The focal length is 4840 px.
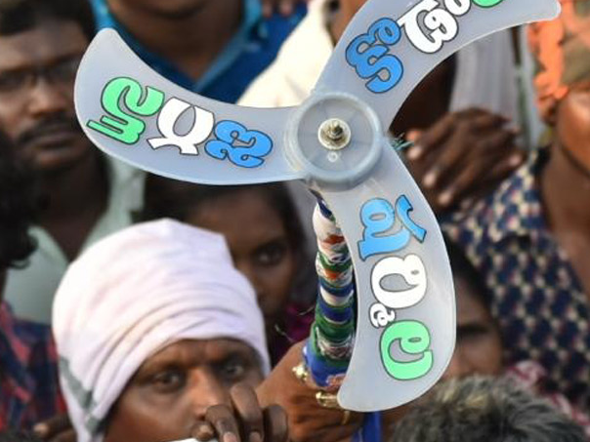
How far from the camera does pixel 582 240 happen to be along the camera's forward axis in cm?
1159

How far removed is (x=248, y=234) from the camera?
11143 millimetres

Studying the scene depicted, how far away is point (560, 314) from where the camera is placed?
1134cm

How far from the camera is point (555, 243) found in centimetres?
1149

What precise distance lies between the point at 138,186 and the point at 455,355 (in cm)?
187

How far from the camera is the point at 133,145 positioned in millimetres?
6467

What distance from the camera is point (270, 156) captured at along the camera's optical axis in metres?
6.46

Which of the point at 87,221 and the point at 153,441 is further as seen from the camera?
the point at 87,221

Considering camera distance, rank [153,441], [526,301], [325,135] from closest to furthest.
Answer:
[325,135]
[153,441]
[526,301]

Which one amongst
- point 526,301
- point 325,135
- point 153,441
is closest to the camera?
point 325,135

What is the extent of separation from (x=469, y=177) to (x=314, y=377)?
4.80 m

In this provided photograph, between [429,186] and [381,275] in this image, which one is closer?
[381,275]

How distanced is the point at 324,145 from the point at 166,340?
10.2ft

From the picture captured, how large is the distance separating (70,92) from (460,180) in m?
0.98

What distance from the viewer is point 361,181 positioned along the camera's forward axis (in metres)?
6.42

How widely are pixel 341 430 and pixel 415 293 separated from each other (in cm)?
99

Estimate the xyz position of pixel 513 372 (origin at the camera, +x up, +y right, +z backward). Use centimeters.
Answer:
(-34, 49, -1089)

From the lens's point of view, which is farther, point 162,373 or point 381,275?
point 162,373

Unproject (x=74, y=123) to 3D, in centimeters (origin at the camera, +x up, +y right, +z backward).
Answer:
(24, -54, -1186)

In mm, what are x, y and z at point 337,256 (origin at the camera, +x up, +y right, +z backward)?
(-48, 58, -6590)

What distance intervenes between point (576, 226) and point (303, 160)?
525cm

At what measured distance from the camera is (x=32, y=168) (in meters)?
11.1

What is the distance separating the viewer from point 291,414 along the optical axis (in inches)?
292
